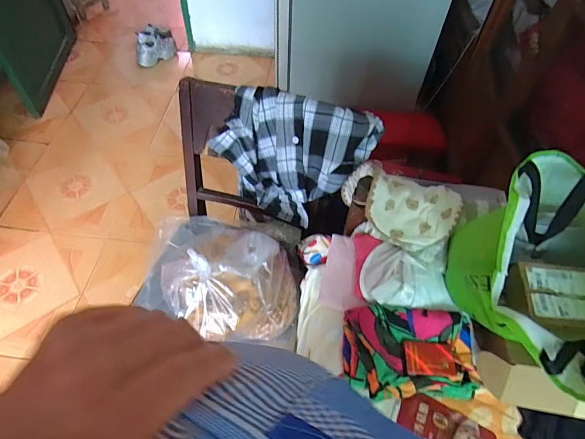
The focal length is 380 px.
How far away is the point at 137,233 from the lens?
1520mm

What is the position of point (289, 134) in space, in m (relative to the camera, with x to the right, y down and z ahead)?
(-0.007, -0.178, 0.800)

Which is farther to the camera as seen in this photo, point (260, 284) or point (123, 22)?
point (123, 22)

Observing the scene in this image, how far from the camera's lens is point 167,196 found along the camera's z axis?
1.620 meters

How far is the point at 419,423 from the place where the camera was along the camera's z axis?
0.673 metres

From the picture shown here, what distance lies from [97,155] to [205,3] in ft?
3.371

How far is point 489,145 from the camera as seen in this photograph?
4.132 ft

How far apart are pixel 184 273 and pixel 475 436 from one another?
0.609 m

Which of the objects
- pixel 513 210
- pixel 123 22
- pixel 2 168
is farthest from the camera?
pixel 123 22

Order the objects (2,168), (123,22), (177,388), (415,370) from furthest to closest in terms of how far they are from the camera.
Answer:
(123,22)
(2,168)
(415,370)
(177,388)

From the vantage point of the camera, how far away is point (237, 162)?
2.888 feet

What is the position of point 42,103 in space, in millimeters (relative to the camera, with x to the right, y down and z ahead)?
(-1233, -571, 1840)

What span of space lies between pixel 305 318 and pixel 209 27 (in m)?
1.910

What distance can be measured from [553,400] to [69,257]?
1.513m

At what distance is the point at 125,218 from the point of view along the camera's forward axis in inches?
60.76

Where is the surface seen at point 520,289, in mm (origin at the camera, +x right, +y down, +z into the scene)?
(386, 119, 669)

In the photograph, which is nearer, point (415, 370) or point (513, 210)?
point (513, 210)

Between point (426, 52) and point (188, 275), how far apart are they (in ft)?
4.283

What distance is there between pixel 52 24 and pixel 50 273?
143.1 cm

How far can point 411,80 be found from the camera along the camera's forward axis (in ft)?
5.307

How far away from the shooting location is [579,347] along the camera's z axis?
0.615 metres

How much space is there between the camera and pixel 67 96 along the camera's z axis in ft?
6.205
